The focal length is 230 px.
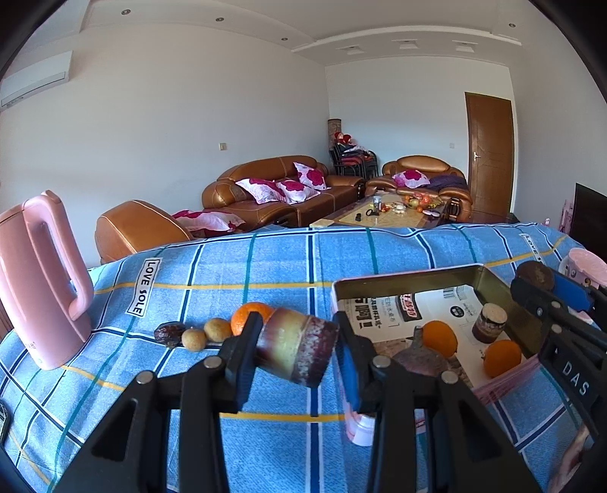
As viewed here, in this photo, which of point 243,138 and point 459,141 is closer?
point 243,138

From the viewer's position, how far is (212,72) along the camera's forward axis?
1.94 metres

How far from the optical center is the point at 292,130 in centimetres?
320.8

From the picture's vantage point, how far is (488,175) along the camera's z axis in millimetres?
2766

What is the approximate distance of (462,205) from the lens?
241.4 centimetres

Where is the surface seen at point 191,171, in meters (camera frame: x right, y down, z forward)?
(-1.120, -0.925, 2.155)

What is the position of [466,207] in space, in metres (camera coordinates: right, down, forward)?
(2.217, -0.683, 2.397)

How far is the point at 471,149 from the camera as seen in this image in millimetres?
2776

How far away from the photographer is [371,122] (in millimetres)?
3550

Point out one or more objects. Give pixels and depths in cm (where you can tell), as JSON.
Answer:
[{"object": "dark purple fruit", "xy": [417, 360], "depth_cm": 13.2}, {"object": "pink tin box", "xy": [410, 278], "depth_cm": 23.6}, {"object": "pink kettle", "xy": [38, 280]}]

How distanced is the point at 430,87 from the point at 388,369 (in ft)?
15.01

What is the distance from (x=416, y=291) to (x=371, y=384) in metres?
0.21

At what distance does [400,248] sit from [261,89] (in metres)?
3.34

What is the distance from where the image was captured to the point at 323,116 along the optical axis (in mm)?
3747

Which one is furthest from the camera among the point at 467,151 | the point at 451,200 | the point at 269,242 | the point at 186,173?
the point at 467,151

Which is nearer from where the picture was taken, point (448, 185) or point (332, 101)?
point (448, 185)

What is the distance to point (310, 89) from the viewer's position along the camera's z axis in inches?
130.61

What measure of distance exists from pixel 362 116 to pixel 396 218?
3.18m
